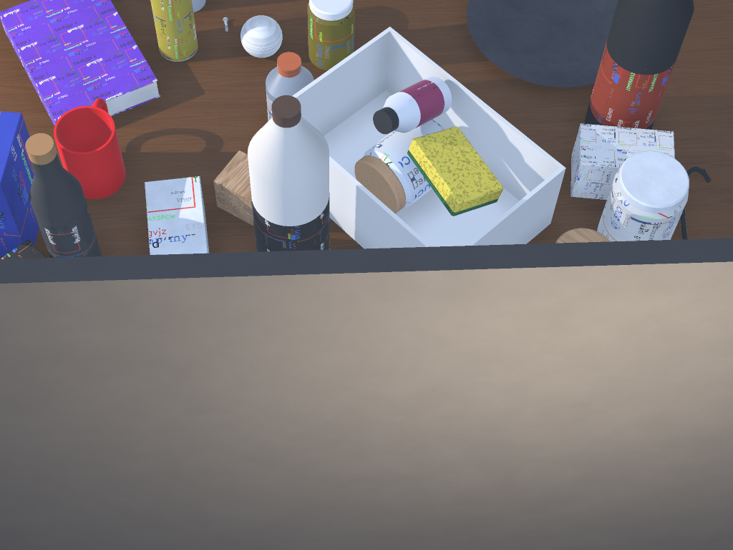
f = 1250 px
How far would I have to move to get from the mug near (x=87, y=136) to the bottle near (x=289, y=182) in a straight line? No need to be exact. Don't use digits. Thirty-nine centimetres
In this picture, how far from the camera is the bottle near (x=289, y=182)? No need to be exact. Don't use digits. One hundred thirty-two centimetres
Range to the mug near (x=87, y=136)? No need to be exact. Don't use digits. One hundred fifty-nine centimetres
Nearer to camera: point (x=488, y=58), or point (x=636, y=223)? Point (x=636, y=223)
